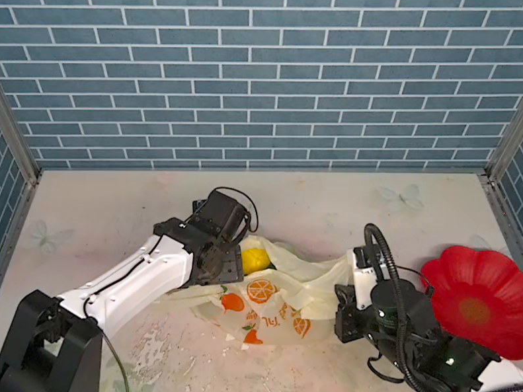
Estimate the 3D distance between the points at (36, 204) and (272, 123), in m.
0.602
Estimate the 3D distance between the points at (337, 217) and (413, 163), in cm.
28.4
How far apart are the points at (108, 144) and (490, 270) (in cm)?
92.4
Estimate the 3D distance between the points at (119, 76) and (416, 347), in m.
0.811
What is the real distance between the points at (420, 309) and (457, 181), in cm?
75.1
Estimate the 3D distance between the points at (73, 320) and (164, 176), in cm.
76.1
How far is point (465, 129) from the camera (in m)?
1.180
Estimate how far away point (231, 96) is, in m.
1.096
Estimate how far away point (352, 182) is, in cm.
122.6
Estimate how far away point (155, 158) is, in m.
1.250
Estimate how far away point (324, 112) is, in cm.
113.2
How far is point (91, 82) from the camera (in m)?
1.073
